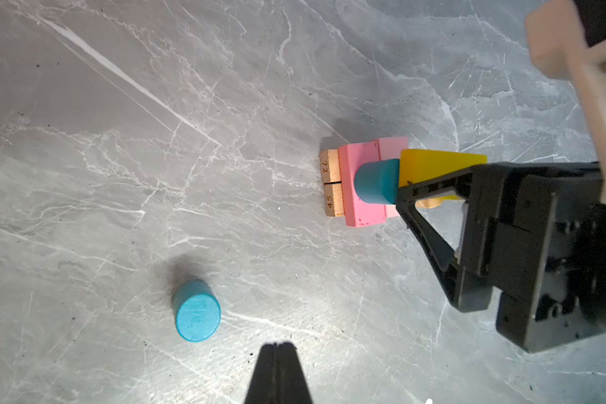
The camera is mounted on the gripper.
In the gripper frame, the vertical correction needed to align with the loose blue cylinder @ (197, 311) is 74 millimetres down.
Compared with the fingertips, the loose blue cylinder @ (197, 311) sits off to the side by 49 millimetres to the left.
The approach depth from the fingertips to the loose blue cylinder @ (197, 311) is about 86 millimetres.
